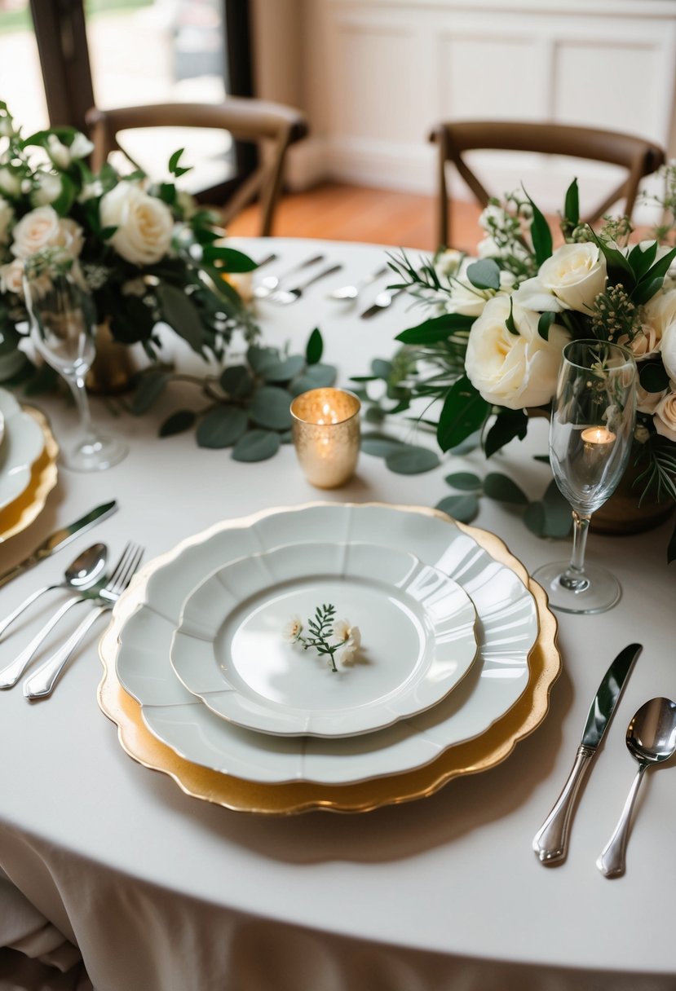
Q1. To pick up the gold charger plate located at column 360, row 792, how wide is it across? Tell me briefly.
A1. Around 0.287 meters, I'd say.

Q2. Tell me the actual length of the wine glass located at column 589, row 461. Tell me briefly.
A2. Roughly 0.195 meters at its longest.

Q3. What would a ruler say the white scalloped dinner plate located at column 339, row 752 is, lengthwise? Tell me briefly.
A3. Approximately 0.299 meters.

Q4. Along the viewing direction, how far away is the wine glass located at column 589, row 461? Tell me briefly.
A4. That's 1.031 meters.

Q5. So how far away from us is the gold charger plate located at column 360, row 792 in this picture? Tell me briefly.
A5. Roughly 0.943 meters from the viewpoint.

